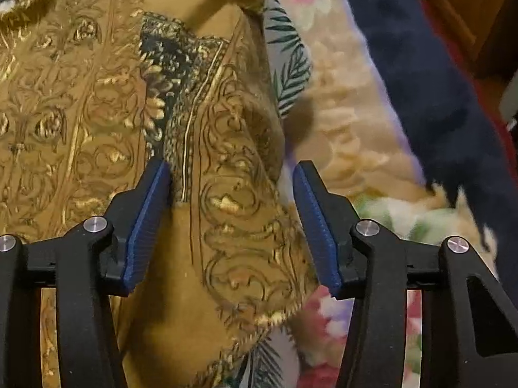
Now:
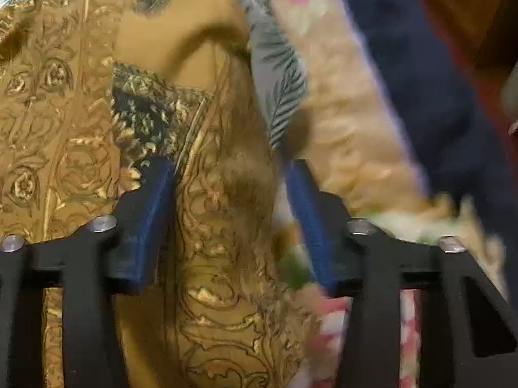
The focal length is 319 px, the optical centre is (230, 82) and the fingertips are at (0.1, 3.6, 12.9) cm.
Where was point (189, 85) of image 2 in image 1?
[209, 34]
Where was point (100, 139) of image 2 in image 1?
[127, 76]
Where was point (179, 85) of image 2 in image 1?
[200, 35]
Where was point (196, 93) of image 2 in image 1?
[215, 39]
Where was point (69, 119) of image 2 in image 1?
[97, 64]
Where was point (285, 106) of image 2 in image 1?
[290, 90]
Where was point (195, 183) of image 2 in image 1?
[218, 104]
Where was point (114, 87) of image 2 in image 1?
[142, 33]
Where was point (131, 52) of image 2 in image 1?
[159, 6]
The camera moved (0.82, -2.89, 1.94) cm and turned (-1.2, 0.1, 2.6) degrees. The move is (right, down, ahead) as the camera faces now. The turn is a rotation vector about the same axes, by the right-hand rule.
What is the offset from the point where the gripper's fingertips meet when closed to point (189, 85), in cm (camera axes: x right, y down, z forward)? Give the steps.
Match in image 1: (209, 34)
Lens distortion: small
With the camera's turn undone = (209, 34) rotated by (1.2, -0.1, -2.6) degrees = (206, 28)
Disparity in y = 28 - 85 = -57 px
Pixels from centre = 28 - 82 = -54 px
Depth = (focal length * move down - pixels from centre * move ahead) / disparity = (319 * (-2.89) - (-54) * 1.94) / (-57) = (-921.91 - (-104.76)) / (-57) = -817.15 / (-57) = 14.3 cm
Right of the camera = (x - centre x) * depth / focal length = (189 - 230) * 14.3 / 319 = -1.8 cm
Down from the camera = (y - centre y) * depth / focal length = (85 - 82) * 14.3 / 319 = 0.1 cm
From the fingertips = (right, down, depth) - fingertips = (-1.8, 0.1, 14.3) - (0.1, 3.6, 12.9) = (-1.9, -3.5, 1.4) cm
Between the fingers? no
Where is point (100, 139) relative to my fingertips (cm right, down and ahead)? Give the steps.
Match in image 1: (127, 76)
Lens distortion: small
With the camera's turn undone = (127, 76) rotated by (1.2, -0.1, -2.6) degrees = (126, 74)
Disparity in y = 74 - 139 = -65 px
Pixels from centre = 74 - 82 = -8 px
Depth = (focal length * move down - pixels from centre * move ahead) / disparity = (319 * (-2.89) - (-8) * 1.94) / (-65) = (-921.91 - (-15.52)) / (-65) = -906.39 / (-65) = 13.9 cm
Right of the camera ~ -6.1 cm
Down from the camera ~ 2.7 cm
From the fingertips = (right, down, depth) - fingertips = (-6.1, 2.7, 13.9) - (0.1, 3.6, 12.9) = (-6.2, -0.9, 1.0) cm
Between the fingers? no
